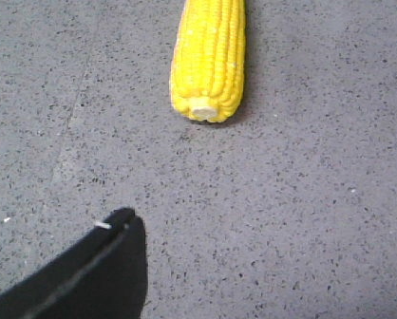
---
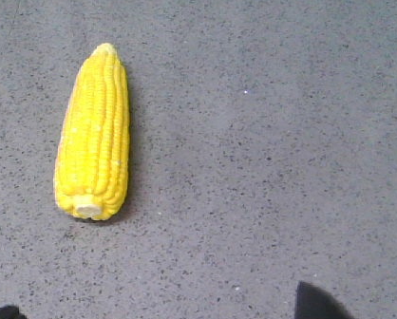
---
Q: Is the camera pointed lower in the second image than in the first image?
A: no
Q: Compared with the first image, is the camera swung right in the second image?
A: yes
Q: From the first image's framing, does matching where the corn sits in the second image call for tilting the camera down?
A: no
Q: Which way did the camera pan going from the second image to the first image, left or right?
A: left
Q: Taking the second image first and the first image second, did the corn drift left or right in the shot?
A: right
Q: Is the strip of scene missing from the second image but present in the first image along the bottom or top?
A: bottom
